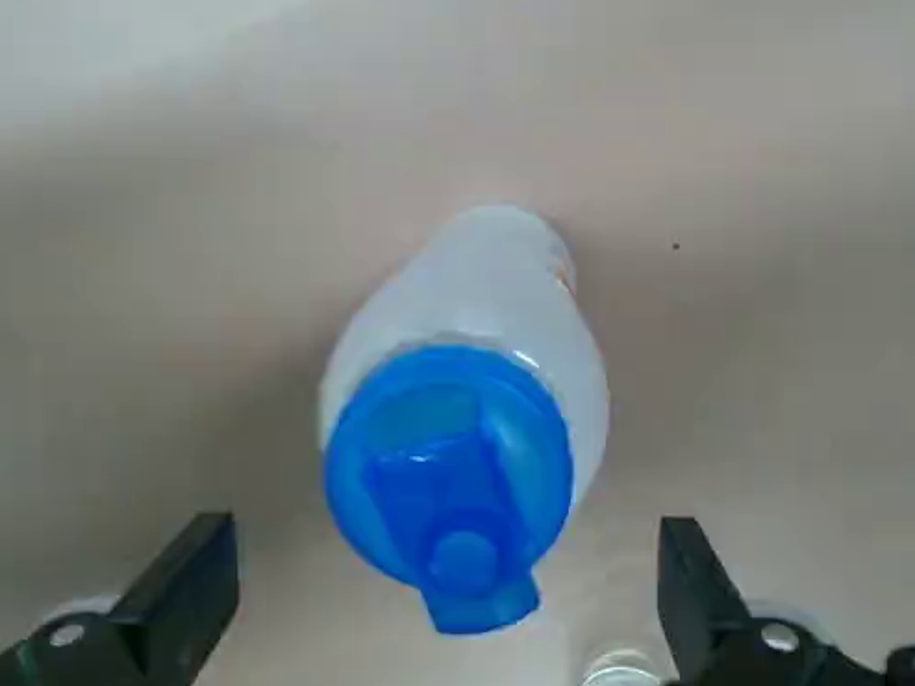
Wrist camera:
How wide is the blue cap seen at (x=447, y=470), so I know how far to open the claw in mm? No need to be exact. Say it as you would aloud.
sixty-one millimetres
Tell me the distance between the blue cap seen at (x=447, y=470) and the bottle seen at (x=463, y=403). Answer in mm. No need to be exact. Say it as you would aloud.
sixteen millimetres
